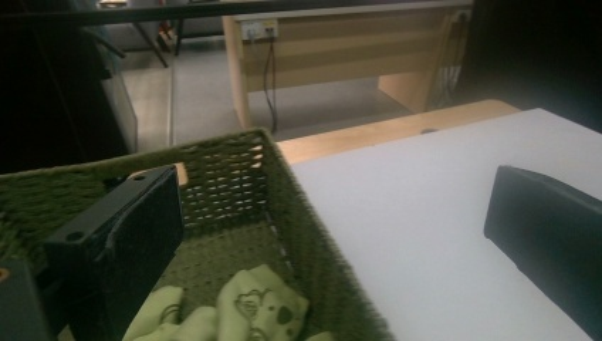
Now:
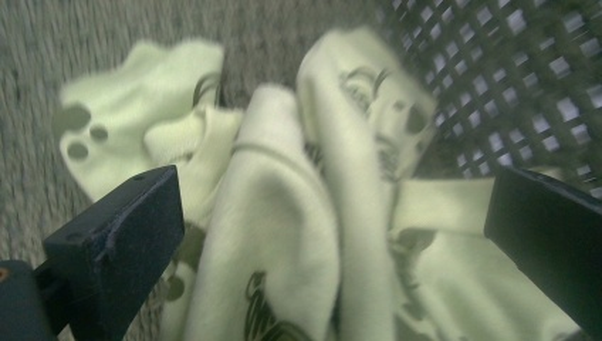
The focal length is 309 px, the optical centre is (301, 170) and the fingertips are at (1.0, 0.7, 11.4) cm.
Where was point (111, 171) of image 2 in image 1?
out of view
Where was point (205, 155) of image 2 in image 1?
out of view
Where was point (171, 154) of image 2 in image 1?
out of view
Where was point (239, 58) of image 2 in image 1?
[193, 293]
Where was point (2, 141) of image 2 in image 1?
out of view
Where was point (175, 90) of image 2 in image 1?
[149, 316]
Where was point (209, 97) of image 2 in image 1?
[169, 318]
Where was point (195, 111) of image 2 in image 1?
[159, 328]
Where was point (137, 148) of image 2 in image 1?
out of view
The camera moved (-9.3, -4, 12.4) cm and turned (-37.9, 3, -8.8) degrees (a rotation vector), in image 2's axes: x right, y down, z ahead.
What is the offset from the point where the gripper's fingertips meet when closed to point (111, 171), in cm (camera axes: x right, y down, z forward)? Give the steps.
Match in image 1: out of view, so can't triangulate
Depth: about 16.3 cm
Right of the camera = (x - centre x) * depth / focal length = (111 - 301) * 16.3 / 309 = -10.0 cm
Down from the camera = (y - centre y) * depth / focal length = (171 - 170) * 16.3 / 309 = 0.1 cm
Offset = (right, down, depth) - fingertips = (-10.0, 0.1, 16.3) - (1.0, 0.7, 11.4) = (-11.0, -0.6, 4.9) cm
Between the fingers? no
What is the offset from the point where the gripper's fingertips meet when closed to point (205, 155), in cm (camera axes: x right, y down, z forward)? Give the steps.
Match in image 1: out of view, so can't triangulate
Depth: about 16.1 cm
Right of the camera = (x - centre x) * depth / focal length = (205 - 301) * 16.1 / 309 = -5.0 cm
Down from the camera = (y - centre y) * depth / focal length = (155 - 170) * 16.1 / 309 = -0.8 cm
Offset = (right, down, depth) - fingertips = (-5.0, -0.8, 16.1) - (1.0, 0.7, 11.4) = (-6.0, -1.5, 4.7) cm
Between the fingers? no
